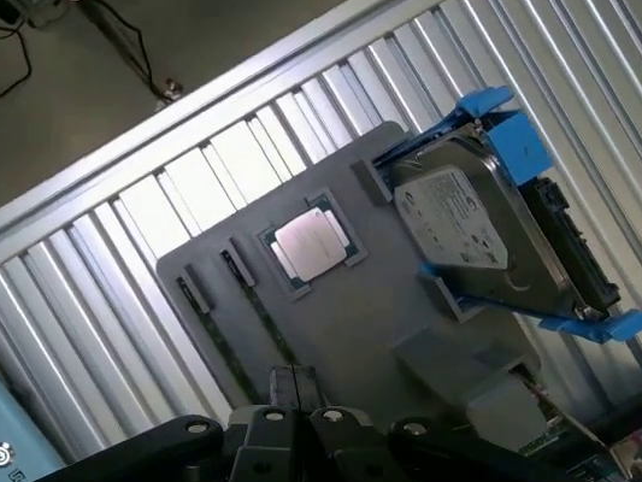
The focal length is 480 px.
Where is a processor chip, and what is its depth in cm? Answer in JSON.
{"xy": [308, 242], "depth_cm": 33.0}
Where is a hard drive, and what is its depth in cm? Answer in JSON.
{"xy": [475, 223], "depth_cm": 23.9}
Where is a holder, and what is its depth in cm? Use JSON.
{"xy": [378, 325], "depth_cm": 34.4}
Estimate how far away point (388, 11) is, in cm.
35.3
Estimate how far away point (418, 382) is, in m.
0.345
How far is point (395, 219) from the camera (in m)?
0.344
